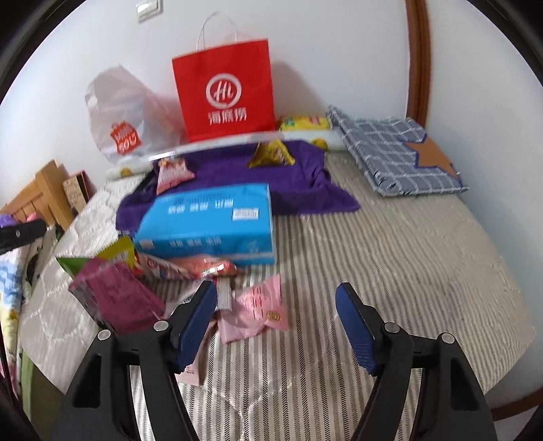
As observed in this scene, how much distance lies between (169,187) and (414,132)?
0.591 meters

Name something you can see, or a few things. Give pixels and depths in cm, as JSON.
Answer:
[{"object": "blue tissue pack", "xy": [210, 224], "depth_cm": 19.8}, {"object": "pink pack", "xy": [256, 310], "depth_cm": 16.3}]

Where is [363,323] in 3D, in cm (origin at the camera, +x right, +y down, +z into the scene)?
(3.4, 3.6, 7.1)

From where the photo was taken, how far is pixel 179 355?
0.058 m

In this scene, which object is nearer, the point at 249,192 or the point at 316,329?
the point at 316,329

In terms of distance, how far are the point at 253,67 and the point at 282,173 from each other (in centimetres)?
25.5

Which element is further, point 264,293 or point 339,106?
point 339,106

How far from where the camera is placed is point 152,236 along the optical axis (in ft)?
0.629

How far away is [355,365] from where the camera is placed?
14.3cm

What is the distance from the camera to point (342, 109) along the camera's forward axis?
1.749 feet

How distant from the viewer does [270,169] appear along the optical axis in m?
0.381

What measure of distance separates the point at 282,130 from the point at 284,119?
0.262ft

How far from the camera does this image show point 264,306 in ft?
0.541

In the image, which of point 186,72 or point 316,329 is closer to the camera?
point 316,329

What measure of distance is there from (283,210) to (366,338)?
0.229 m

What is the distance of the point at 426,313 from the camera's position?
165 millimetres

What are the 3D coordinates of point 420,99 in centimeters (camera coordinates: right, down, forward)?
(45.7, -41.7, 44.2)

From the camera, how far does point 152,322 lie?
167 millimetres
